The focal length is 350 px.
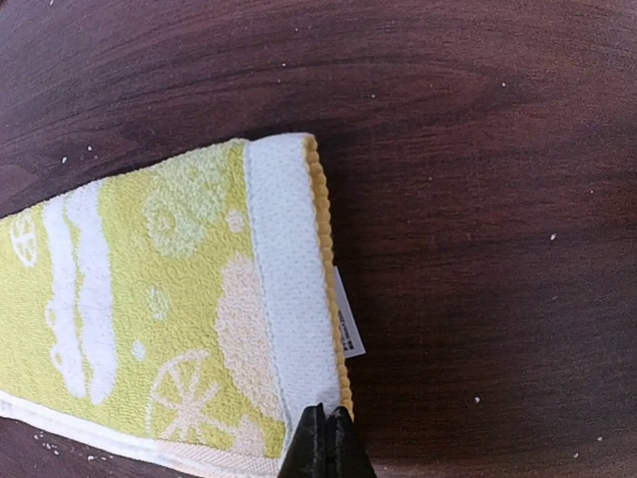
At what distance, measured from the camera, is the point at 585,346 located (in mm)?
92

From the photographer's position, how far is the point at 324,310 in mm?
95

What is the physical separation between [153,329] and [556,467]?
0.535 feet

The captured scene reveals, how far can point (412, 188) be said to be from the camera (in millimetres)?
107

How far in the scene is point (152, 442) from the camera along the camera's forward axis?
11.2 cm

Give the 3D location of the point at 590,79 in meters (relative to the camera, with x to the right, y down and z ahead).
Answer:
(0.104, -0.060, 0.093)

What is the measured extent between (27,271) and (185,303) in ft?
0.356

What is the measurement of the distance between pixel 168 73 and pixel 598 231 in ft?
0.593

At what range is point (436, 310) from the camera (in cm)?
10.4

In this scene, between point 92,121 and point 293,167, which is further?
point 92,121

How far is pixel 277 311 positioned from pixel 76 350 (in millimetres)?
105

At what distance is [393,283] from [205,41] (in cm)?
12.3

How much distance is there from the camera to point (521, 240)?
9.9 cm

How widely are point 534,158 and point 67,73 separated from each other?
0.233m

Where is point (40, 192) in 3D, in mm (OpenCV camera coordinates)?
(-153, -25, 145)

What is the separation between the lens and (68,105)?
0.470 ft

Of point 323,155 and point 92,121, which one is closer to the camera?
point 323,155

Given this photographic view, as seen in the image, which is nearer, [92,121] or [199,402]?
[199,402]

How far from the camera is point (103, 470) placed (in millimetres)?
133

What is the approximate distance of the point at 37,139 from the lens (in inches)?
5.86

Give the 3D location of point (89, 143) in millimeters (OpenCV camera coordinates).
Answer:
(-111, -46, 137)
